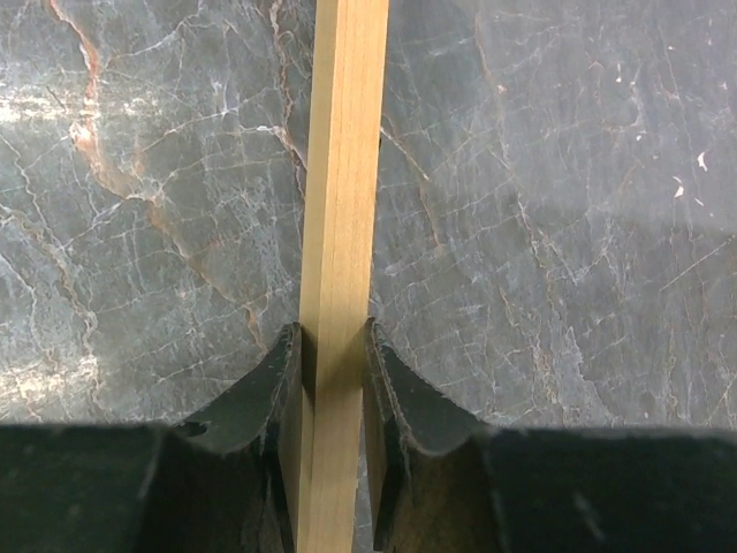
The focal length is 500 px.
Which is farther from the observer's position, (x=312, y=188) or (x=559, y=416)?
(x=559, y=416)

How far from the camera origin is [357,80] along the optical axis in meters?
0.139

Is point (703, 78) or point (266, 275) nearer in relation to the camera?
point (266, 275)

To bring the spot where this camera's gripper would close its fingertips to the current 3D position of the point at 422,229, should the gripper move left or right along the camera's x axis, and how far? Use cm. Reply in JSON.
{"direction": "right", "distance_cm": 3.2}

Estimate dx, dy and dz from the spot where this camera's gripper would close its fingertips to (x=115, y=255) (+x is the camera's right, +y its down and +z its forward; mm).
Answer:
(-73, -24, 9)

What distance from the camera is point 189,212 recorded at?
0.168m

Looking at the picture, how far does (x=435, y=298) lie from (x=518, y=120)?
90 millimetres

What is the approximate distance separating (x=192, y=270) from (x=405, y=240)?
0.085 meters

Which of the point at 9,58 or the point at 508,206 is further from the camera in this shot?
the point at 508,206

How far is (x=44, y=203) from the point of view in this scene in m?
0.149

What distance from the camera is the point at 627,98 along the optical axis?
25.7 cm

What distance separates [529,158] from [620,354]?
4.52 inches

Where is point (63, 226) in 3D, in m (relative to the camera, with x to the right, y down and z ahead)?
(-0.096, -0.016, 0.152)

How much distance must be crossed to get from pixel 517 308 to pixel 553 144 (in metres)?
0.079

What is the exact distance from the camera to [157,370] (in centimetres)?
16.6

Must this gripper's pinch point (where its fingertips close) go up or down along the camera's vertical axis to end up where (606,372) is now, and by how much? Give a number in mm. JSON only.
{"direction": "down", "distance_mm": 32}

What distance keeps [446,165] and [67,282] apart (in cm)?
15.0

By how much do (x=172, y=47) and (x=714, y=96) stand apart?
28.8cm

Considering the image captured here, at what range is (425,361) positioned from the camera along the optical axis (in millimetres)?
213

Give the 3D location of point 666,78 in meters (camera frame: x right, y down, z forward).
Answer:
(0.156, -0.104, 0.269)

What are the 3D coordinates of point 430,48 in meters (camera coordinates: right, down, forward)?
(0.025, -0.094, 0.206)

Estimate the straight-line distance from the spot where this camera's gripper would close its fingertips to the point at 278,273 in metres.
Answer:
0.045

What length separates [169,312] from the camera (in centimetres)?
16.7

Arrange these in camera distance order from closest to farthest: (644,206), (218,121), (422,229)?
(218,121) < (422,229) < (644,206)

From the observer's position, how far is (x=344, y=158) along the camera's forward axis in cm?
13.8

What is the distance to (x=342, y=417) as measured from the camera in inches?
5.56

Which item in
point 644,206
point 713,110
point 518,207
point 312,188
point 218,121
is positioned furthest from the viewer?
point 713,110
